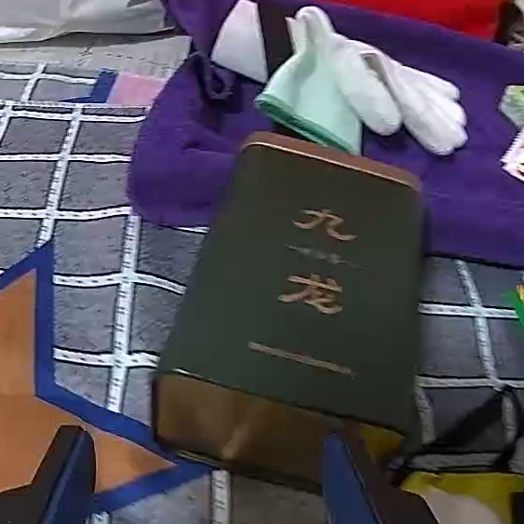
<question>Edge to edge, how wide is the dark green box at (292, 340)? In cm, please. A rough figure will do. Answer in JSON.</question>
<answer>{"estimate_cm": 7}</answer>
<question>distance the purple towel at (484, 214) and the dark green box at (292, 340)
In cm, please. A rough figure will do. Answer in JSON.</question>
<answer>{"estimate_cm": 15}</answer>
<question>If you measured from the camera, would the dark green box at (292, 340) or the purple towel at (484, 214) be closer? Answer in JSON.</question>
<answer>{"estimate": "dark green box"}</answer>
